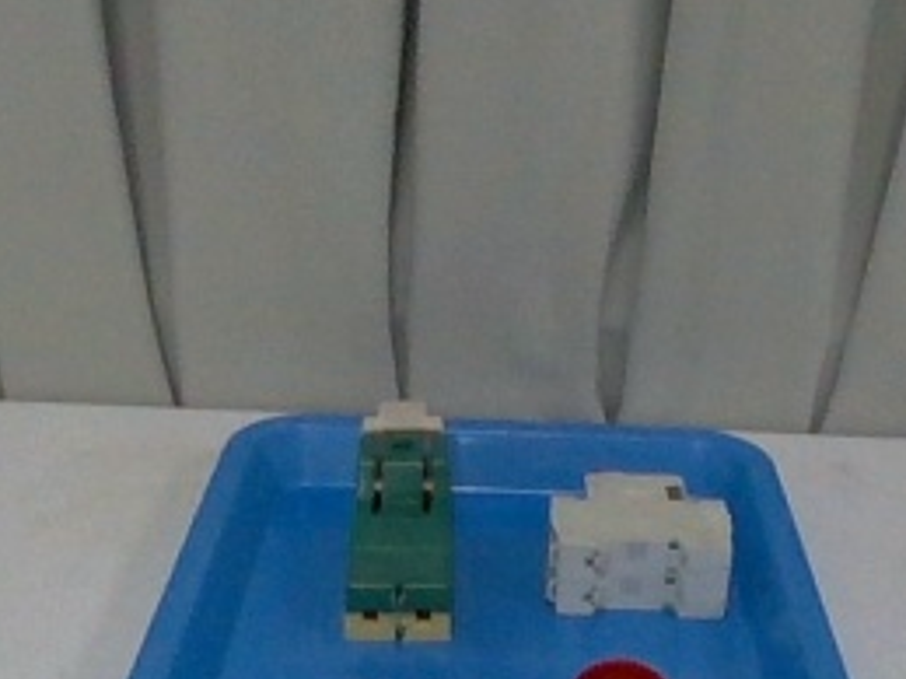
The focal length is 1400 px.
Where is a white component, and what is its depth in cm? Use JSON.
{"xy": [634, 544], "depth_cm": 58.9}
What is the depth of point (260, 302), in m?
0.715
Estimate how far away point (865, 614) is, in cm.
61.8
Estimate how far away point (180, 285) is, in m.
0.710
